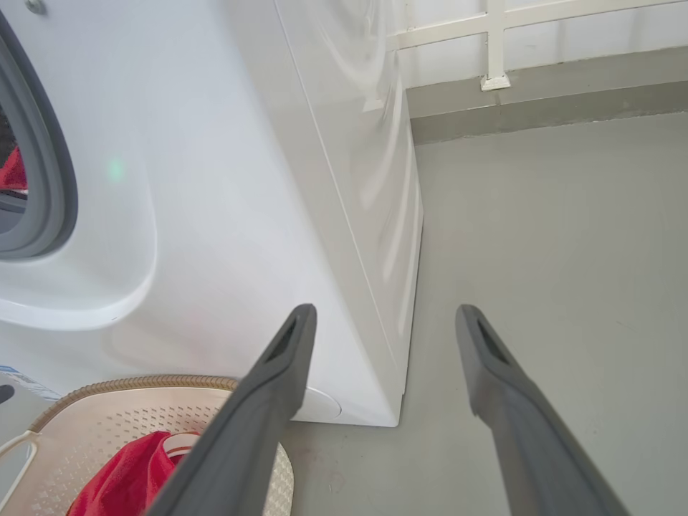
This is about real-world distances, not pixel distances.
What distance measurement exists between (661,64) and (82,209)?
3.727 ft

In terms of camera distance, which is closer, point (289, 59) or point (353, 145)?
point (289, 59)

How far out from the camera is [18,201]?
14.15 inches

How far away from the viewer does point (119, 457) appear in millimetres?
359

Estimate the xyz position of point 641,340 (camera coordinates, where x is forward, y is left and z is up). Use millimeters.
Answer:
(389, -356, -99)

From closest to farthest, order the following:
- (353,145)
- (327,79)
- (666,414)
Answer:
(327,79), (353,145), (666,414)

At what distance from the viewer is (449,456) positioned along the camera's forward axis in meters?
0.369

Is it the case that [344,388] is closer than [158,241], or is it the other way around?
[158,241]

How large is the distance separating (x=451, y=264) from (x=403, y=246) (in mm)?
166

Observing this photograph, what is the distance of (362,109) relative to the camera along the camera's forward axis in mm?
292

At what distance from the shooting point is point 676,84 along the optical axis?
26.61 inches

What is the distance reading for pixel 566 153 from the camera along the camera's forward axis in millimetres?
702

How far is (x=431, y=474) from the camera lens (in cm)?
36.2

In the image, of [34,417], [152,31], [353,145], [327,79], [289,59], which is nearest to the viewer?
[152,31]

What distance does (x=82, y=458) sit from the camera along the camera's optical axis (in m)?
0.417

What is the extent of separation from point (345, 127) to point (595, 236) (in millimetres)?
485

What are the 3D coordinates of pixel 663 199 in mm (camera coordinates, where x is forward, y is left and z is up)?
(531, -528, 97)

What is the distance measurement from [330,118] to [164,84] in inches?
3.89

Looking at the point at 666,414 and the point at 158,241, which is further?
the point at 666,414

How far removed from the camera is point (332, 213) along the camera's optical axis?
22.6 centimetres

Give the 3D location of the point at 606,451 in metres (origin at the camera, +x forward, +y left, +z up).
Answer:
(0.325, -0.261, -0.193)

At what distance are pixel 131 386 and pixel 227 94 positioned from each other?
0.366 metres

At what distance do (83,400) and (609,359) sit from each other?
23.70 inches
